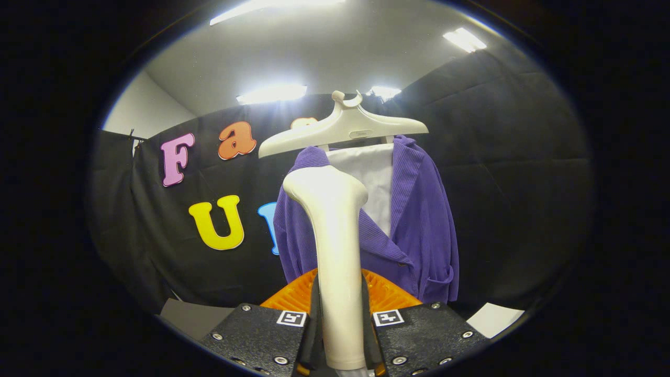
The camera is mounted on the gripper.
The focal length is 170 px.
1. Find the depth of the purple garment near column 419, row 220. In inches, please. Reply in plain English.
The camera sees the purple garment near column 419, row 220 at a depth of 11.8 in.
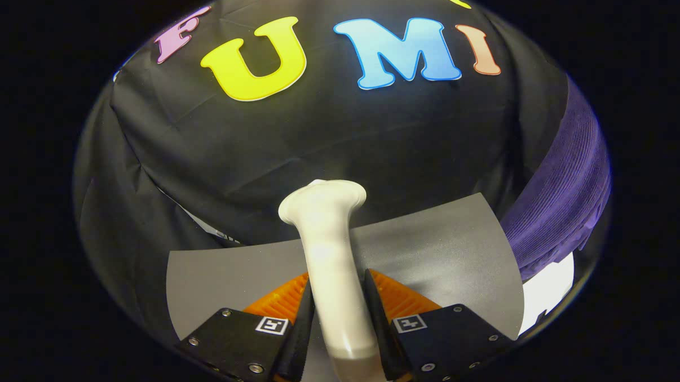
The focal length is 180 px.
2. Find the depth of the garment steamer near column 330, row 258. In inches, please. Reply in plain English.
The camera sees the garment steamer near column 330, row 258 at a depth of 5.2 in.
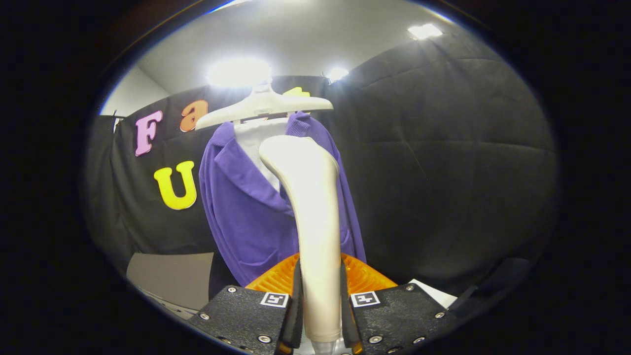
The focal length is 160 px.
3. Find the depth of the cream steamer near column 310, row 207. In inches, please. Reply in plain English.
The camera sees the cream steamer near column 310, row 207 at a depth of 5.0 in.
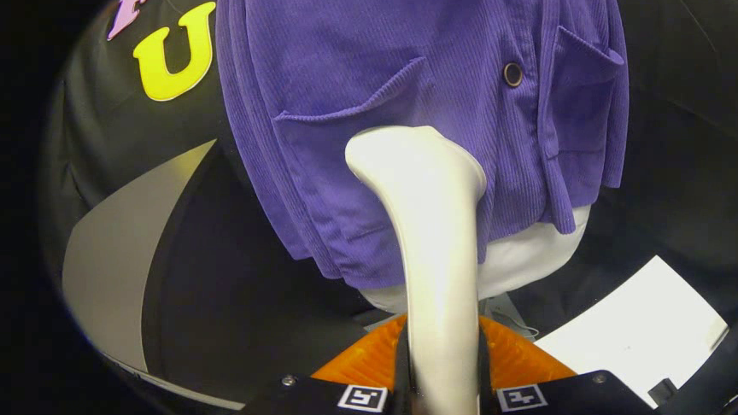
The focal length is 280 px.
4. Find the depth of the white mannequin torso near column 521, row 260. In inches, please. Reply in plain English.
The camera sees the white mannequin torso near column 521, row 260 at a depth of 11.8 in.
